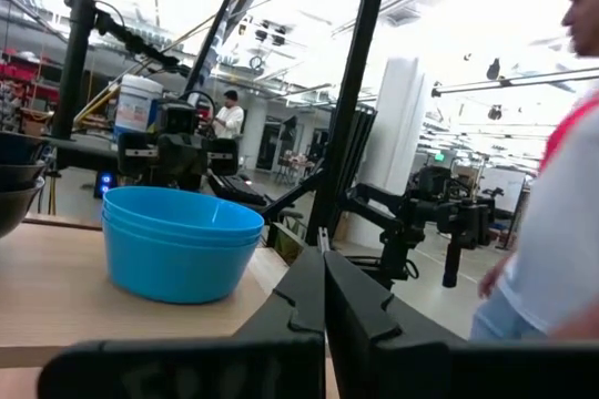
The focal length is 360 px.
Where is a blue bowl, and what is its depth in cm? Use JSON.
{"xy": [173, 273], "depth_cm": 25.4}
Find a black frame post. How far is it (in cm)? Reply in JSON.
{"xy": [348, 101], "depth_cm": 79.7}
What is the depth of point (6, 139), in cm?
21.5
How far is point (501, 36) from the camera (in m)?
3.697
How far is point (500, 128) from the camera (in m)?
4.203
